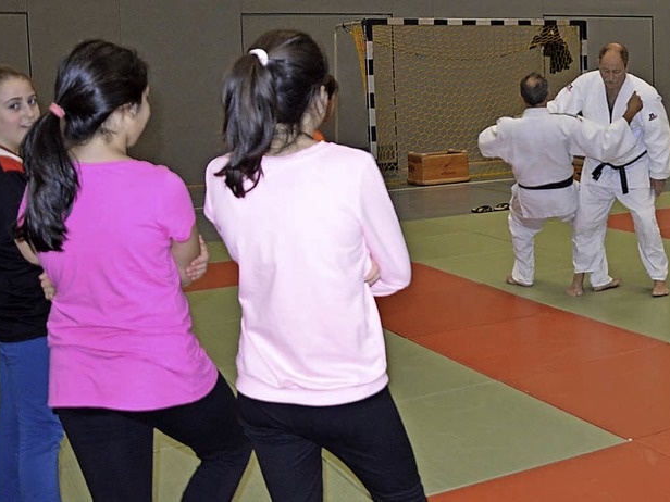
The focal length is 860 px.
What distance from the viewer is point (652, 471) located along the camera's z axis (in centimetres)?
340

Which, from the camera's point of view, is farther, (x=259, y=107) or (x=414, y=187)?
(x=414, y=187)

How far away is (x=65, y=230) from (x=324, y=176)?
62 centimetres

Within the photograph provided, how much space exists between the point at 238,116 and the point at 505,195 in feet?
31.7

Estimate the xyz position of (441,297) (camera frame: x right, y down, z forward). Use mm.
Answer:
(793, 345, 6407)

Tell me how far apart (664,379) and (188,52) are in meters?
9.28

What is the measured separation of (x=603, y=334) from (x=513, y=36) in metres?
9.82

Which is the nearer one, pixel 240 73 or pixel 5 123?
pixel 240 73

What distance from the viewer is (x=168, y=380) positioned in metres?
2.04

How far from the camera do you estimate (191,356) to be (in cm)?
210

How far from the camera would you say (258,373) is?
1941 millimetres

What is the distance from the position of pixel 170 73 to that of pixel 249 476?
939cm

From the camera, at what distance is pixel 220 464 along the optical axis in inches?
90.6

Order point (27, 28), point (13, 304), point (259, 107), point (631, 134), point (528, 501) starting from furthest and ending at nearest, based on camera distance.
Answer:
point (27, 28)
point (631, 134)
point (528, 501)
point (13, 304)
point (259, 107)

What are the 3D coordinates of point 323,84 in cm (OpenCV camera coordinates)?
(-3, -38, 193)

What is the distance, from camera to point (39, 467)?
2611 millimetres

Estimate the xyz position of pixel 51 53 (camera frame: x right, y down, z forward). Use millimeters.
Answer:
(-3771, -2627, 11429)

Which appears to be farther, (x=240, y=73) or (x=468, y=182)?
(x=468, y=182)

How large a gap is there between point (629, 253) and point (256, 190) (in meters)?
6.28

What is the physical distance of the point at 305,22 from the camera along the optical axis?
12822 millimetres

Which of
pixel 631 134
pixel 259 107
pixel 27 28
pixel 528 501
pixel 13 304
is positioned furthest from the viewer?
pixel 27 28

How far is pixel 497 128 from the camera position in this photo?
20.1 feet

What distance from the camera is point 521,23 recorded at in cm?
1151
